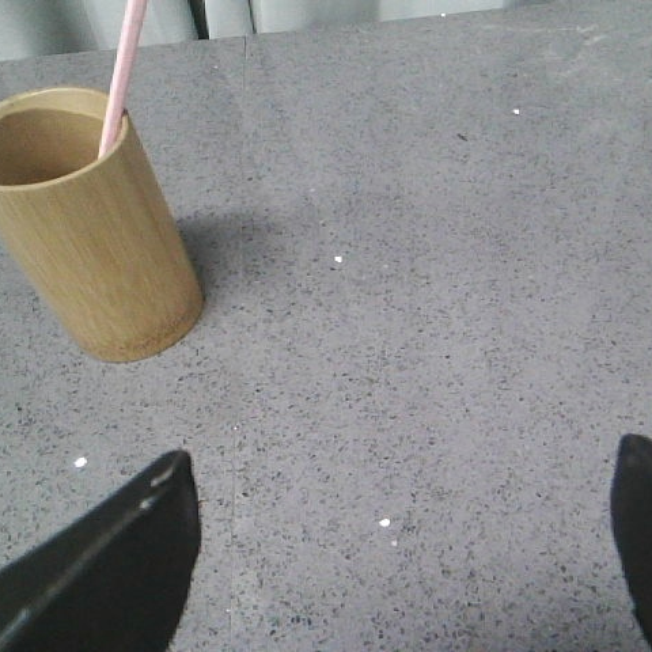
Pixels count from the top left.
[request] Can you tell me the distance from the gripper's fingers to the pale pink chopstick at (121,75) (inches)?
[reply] 10.5
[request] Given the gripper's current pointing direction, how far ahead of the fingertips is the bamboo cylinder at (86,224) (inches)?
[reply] 7.9
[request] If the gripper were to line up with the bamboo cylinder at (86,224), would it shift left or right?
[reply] left
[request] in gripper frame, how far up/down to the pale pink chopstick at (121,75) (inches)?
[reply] up 2.5
